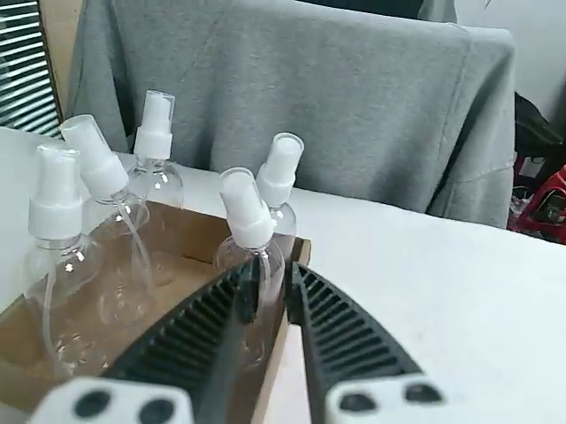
measured distance the surface at 195,305 to the surface at 128,229: 16.0 centimeters
measured distance the surface at 232,316 to the surface at 158,237: 20.0 centimeters
measured distance the surface at 341,87 to the surface at 460,69: 11.5 centimeters
farther from lens, the surface at 195,305 or the surface at 128,229: the surface at 128,229
